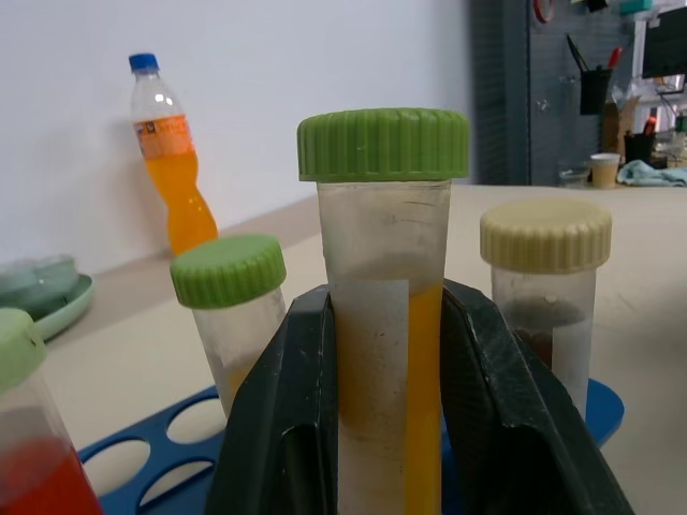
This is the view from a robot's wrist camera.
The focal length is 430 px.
How far from the camera would you say pixel (x=415, y=288) is? [cm]
8.1 centimetres
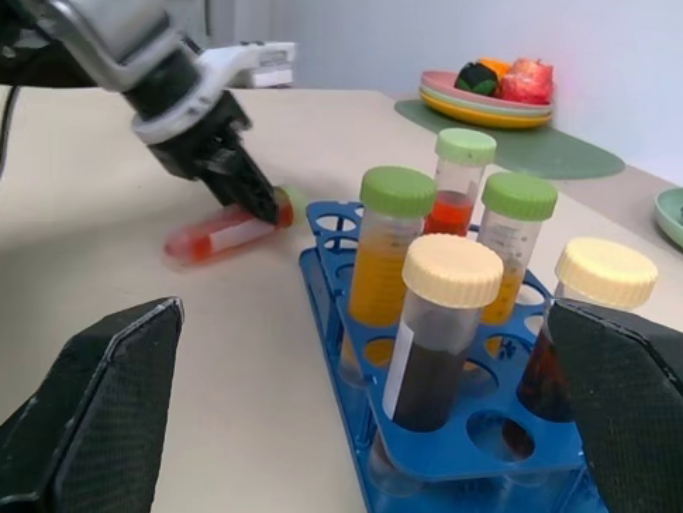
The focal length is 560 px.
How far from the camera would you say pixel (x=268, y=202) is? [cm]
39.3 centimetres
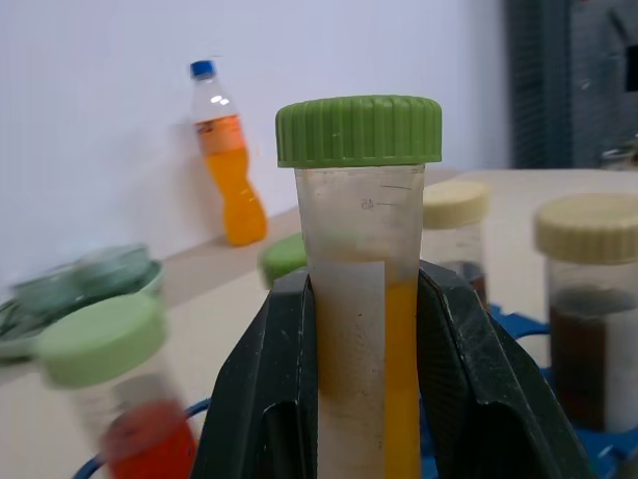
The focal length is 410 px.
How far from the camera would you say pixel (x=130, y=365) is? [cm]
12.6 centimetres
